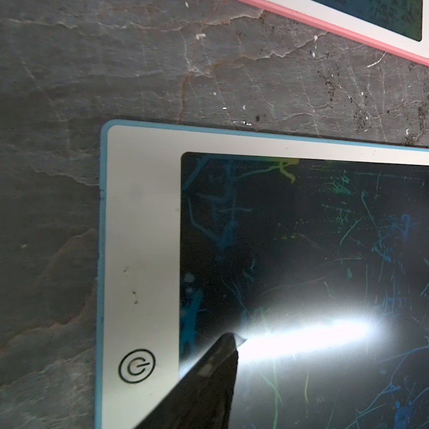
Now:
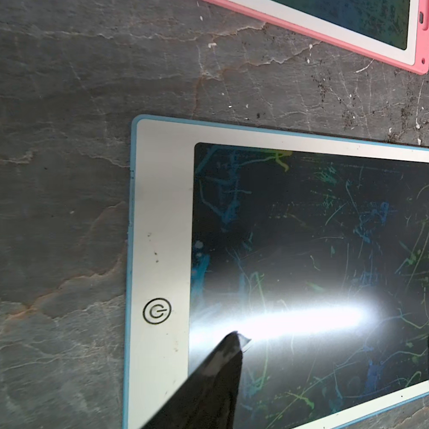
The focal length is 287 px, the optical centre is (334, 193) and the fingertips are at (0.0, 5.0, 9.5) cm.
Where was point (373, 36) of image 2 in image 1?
[385, 26]
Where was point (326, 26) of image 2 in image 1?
[333, 14]
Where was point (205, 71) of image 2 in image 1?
[193, 67]
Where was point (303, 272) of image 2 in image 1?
[316, 303]
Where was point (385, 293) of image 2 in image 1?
[410, 319]
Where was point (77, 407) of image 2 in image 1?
out of view
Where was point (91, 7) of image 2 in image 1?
out of view
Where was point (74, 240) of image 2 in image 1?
[27, 282]
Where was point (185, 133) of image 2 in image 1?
[169, 141]
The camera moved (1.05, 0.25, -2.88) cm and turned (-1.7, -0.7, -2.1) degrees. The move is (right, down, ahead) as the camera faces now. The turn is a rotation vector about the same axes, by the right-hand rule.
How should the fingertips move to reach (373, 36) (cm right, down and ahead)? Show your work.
In image 1: (385, 26)
Lens distortion: small
With the camera's turn undone = (385, 26) rotated by (1.7, 0.7, 2.1) degrees = (396, 16)
Disparity in x = 396 − 373 = 23 px
Pixels from centre = 396 − 334 = 62 px
Depth = (focal length × move right − pixels from centre × move ahead) ÷ disparity = (287 × 1.05 − 62 × (-2.88)) ÷ 23 = (301.35 − (-178.56)) ÷ 23 = 479.91 ÷ 23 = 20.9 cm
Right of the camera ≈ 2.8 cm
Down from the camera ≈ -10.6 cm
Offset = (right, down, depth) − fingertips = (2.8, -10.6, 20.9) − (0.0, 5.0, 9.5) = (2.8, -15.6, 11.4) cm
Is that point where the fingertips would close? no
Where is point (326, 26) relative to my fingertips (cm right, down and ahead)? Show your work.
In image 1: (333, 14)
Lens distortion: small
With the camera's turn undone = (333, 14) rotated by (1.7, 0.7, 2.1) degrees = (343, 2)
Disparity in y = 2 − 26 = -24 px
Pixels from centre = 2 − 193 = -191 px
Depth = (focal length × move down − pixels from centre × move ahead) ÷ disparity = (287 × 0.25 − (-191) × (-2.88)) ÷ (-24) = (71.75 − 550.08) ÷ (-24) = -478.33 ÷ (-24) = 19.9 cm
Right of the camera ≈ -0.6 cm
Down from the camera ≈ -10.8 cm
Offset = (right, down, depth) − fingertips = (-0.6, -10.8, 19.9) − (0.0, 5.0, 9.5) = (-0.6, -15.8, 10.4) cm
Is that point where the fingertips would close? no
